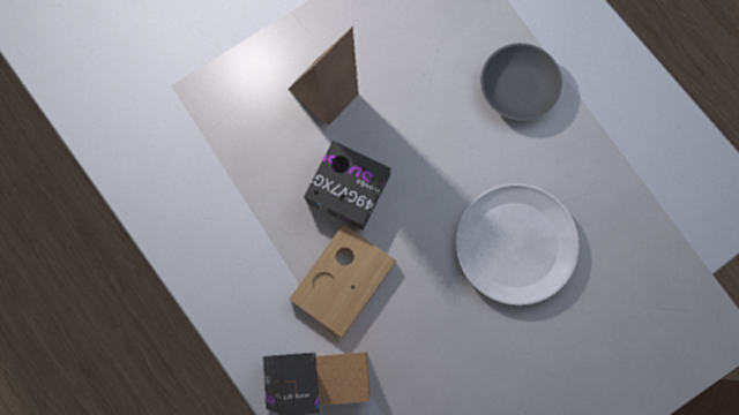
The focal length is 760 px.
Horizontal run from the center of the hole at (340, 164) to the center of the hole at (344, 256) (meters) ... 0.098 metres
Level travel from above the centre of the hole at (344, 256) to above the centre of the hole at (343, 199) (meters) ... 0.059 metres
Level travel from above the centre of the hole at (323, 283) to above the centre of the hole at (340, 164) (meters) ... 0.129 metres
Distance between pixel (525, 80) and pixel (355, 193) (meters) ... 0.243 metres
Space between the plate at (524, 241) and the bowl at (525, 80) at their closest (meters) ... 0.071 metres
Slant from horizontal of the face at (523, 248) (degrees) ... 0°
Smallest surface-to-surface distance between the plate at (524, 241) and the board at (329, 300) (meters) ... 0.067 metres
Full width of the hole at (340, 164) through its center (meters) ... 0.020 metres
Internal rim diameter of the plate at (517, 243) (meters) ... 0.130 metres
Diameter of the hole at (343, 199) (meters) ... 0.010 metres
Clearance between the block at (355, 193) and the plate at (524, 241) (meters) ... 0.092 metres
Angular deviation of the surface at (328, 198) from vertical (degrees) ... 90°
